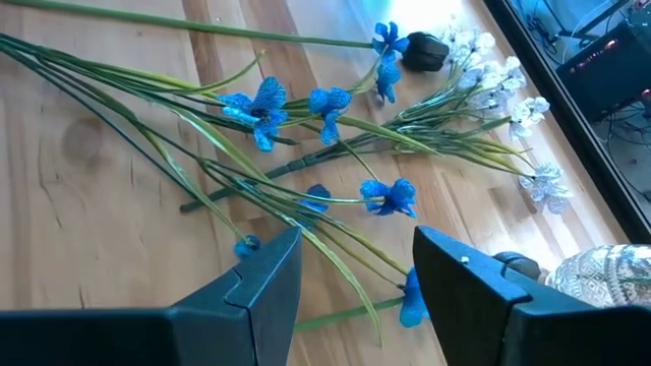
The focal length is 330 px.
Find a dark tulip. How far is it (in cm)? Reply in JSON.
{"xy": [425, 54], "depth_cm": 30.4}
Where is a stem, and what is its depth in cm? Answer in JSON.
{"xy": [120, 16], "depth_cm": 21.2}
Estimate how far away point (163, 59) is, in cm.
21.4
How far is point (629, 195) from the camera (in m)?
0.365
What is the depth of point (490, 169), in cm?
31.2
